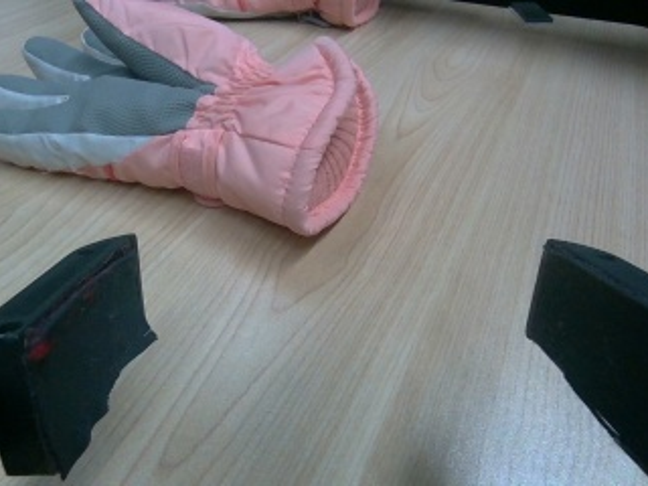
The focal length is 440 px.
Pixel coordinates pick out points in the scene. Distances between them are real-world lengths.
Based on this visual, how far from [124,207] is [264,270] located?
0.07 metres

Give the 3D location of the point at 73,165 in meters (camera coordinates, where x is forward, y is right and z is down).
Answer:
(0.195, -0.115, -0.036)

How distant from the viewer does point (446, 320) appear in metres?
0.15

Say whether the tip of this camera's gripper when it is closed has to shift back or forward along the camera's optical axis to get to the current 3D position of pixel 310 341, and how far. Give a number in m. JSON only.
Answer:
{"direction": "forward", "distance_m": 0.030}

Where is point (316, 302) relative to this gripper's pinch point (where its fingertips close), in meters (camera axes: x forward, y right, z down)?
(0.042, -0.005, 0.013)

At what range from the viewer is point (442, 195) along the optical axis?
0.661ft

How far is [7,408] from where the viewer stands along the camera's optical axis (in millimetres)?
59

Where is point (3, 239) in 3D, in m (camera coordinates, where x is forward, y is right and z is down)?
(0.173, -0.133, -0.001)

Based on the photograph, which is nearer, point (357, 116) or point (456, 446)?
point (456, 446)

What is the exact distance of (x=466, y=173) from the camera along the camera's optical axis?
214 mm

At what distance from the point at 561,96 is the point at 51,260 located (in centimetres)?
28.9

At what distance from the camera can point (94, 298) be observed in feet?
0.24

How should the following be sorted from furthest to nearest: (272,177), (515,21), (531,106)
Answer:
(515,21)
(531,106)
(272,177)

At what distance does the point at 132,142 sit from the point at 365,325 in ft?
0.41

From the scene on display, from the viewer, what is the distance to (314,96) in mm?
167

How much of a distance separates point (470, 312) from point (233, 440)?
8.8 centimetres

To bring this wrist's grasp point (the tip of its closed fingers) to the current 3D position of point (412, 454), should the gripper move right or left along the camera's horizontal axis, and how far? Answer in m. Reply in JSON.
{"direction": "right", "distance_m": 0.021}

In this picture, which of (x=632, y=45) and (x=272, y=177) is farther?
(x=632, y=45)

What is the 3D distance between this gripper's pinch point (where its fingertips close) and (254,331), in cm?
4.7

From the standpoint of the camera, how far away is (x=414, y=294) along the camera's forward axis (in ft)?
0.52

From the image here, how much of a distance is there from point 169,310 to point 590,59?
325 mm

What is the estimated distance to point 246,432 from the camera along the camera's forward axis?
122mm

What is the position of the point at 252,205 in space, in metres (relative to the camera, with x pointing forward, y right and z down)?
(0.170, -0.028, -0.015)

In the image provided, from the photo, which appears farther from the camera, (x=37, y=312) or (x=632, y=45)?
(x=632, y=45)

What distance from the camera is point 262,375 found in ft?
0.44

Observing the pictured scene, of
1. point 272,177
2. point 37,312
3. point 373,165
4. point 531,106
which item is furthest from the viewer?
point 531,106
